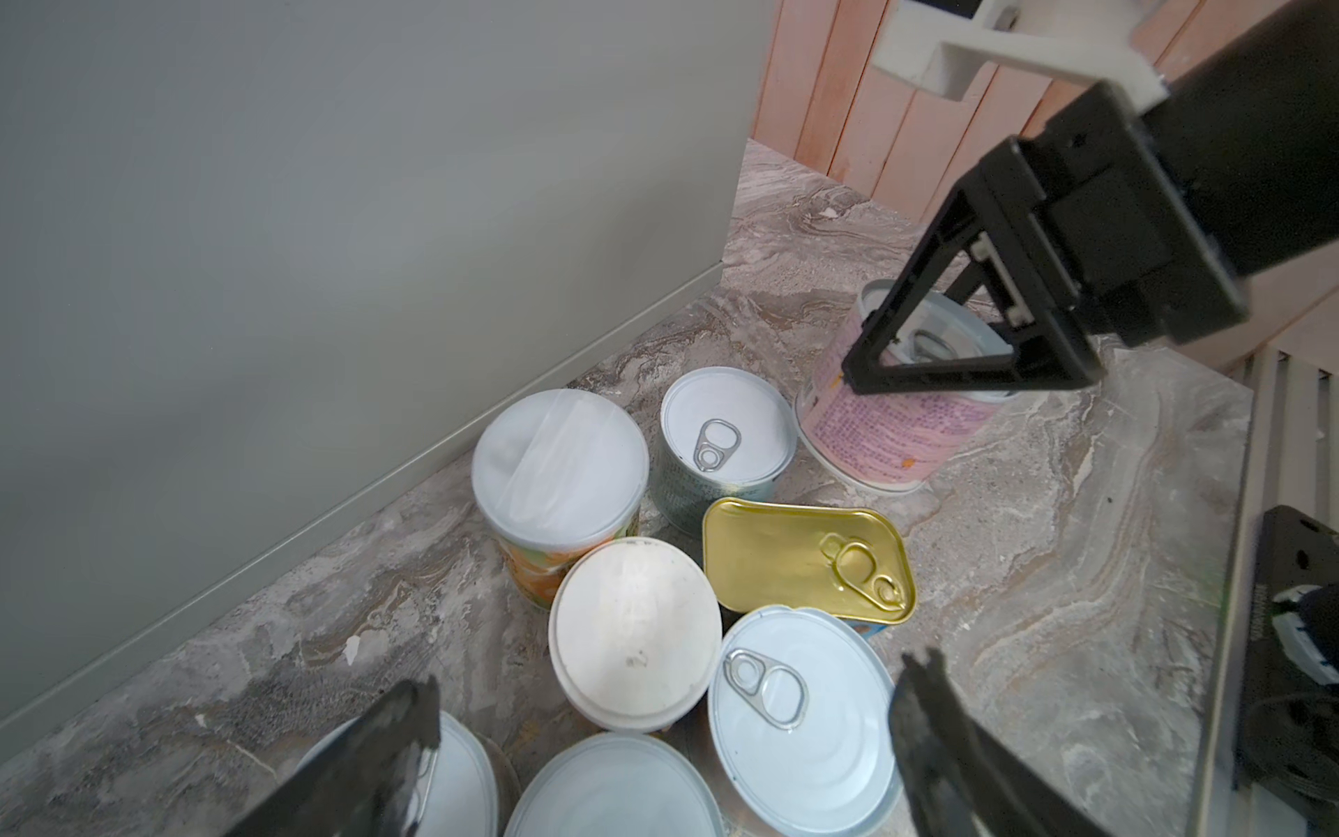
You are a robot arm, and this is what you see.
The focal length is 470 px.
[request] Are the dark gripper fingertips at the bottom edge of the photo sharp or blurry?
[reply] Blurry
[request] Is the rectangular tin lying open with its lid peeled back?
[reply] No, it is closed
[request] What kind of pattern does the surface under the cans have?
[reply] Swirling, marble-like veins
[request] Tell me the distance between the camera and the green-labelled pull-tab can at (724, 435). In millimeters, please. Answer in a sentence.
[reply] The green-labelled pull-tab can at (724, 435) appears at a camera distance of 253 mm.
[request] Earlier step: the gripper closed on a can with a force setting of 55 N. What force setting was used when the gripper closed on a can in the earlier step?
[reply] 55 N
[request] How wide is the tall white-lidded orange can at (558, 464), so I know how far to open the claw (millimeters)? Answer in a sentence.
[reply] To fit around the tall white-lidded orange can at (558, 464), the fingers should spread 76 mm.
